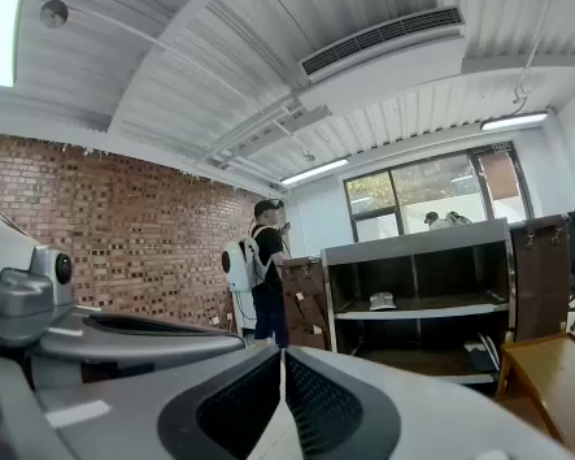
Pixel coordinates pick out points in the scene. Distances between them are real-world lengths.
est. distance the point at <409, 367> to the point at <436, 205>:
335 centimeters
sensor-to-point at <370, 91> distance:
167 centimeters
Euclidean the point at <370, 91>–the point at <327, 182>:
246 centimeters
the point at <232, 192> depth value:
323 centimeters
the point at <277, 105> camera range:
187 centimeters
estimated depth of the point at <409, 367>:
70 centimeters
